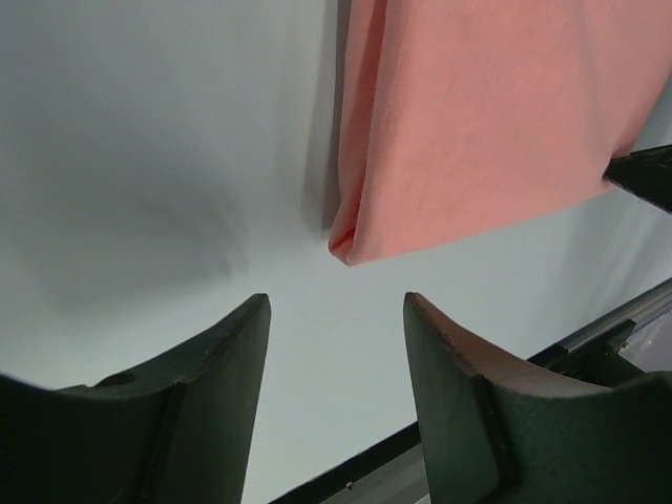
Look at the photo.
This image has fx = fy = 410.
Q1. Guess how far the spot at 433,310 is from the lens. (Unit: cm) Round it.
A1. 12 cm.

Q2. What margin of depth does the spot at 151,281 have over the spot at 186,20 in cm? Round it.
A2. 3 cm.

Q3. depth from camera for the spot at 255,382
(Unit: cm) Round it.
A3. 13 cm.

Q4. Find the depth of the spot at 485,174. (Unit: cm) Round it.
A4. 19 cm.

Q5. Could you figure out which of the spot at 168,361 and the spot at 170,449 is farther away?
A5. The spot at 168,361.

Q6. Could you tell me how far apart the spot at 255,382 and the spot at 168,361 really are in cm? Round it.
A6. 5 cm.

